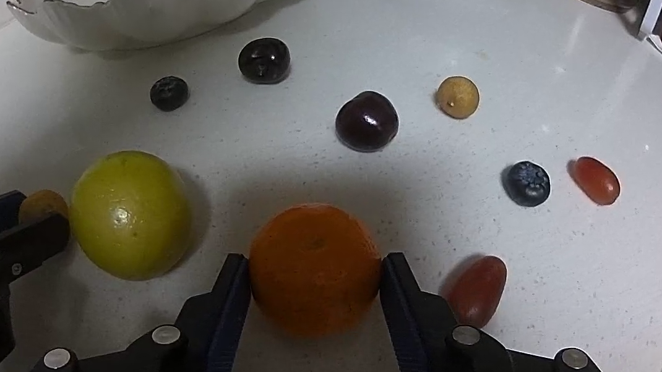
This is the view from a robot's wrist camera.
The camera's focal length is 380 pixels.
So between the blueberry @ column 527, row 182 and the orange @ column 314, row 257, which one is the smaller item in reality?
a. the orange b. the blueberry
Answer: b
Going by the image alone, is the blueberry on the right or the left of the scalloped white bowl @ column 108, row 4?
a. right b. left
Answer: a
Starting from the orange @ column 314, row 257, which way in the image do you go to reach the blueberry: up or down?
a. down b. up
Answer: b
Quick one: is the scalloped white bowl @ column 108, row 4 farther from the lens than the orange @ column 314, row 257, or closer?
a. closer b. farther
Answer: b
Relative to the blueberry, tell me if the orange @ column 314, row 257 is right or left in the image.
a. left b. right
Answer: a
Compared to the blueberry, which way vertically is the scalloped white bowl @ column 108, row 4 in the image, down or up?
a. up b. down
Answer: a
